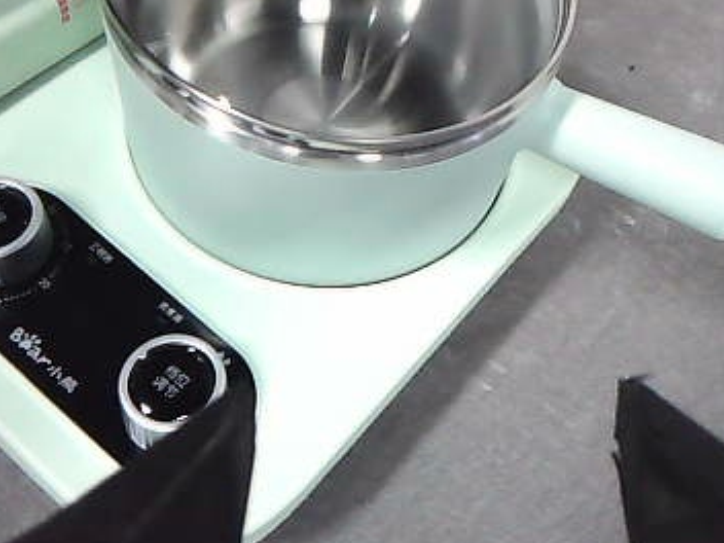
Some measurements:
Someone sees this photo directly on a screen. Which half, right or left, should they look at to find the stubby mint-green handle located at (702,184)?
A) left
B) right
B)
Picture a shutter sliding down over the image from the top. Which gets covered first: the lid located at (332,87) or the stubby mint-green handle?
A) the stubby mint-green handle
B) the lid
B)
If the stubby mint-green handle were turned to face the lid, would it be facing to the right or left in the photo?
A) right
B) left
B)
